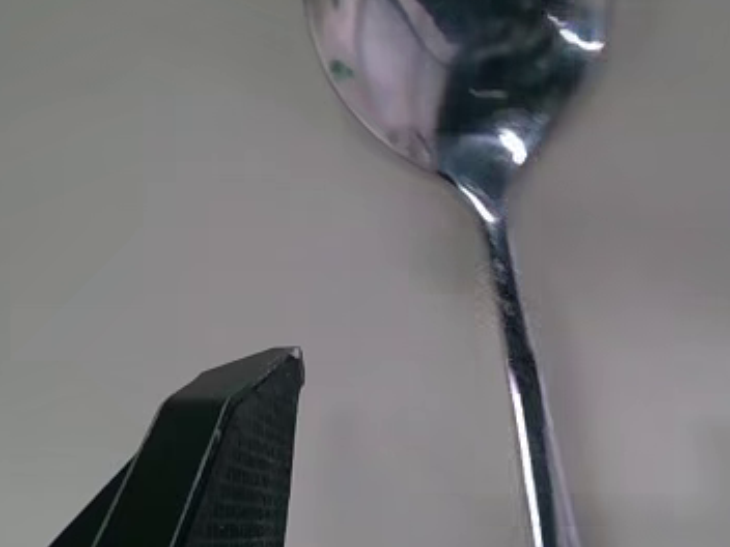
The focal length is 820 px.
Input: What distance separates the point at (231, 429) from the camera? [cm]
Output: 7.4 cm.
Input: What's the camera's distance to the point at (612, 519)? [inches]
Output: 4.4 in.
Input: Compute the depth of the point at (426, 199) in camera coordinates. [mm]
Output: 126 mm.
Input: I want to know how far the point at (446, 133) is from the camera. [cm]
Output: 12.1 cm.
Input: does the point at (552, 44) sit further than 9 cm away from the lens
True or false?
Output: True.
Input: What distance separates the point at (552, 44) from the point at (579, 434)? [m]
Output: 0.056 m.
